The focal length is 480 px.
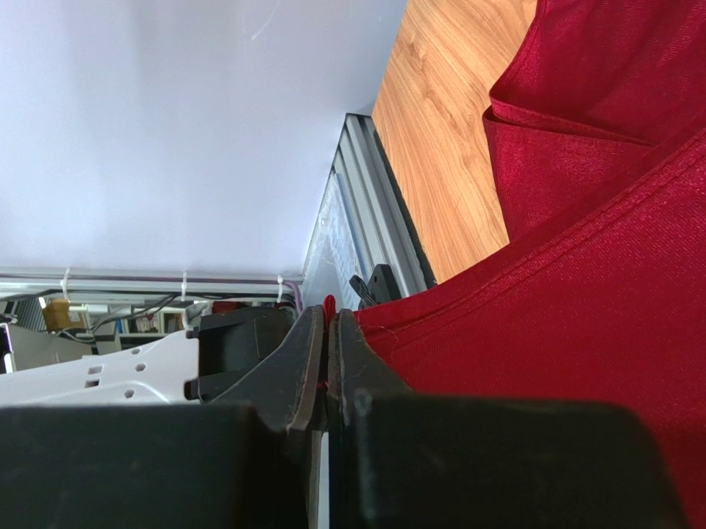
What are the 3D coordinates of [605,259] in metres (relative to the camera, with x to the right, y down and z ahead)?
(0.097, -0.002, 0.188)

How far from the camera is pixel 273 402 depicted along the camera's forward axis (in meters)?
0.075

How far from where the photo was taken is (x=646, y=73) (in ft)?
0.592

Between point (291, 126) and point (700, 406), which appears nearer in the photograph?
point (700, 406)

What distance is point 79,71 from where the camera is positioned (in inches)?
18.27

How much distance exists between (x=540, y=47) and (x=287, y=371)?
21.6 cm

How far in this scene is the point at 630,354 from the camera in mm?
178

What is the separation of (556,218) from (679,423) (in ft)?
0.287

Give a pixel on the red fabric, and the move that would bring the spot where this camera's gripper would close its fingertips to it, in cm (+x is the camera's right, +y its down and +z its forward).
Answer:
(635,275), offset (11.2, -1.3, 2.9)

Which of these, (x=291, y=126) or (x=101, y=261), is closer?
(x=291, y=126)

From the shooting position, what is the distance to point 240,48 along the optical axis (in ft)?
1.556

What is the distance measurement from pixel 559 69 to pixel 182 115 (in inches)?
16.46

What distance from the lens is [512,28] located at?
0.261 metres

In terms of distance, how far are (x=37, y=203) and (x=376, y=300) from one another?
0.462m

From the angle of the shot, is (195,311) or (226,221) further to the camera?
(195,311)

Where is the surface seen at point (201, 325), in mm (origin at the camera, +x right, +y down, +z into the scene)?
(-104, 42, 320)

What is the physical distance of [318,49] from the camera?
486 millimetres

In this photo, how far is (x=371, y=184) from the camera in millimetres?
457
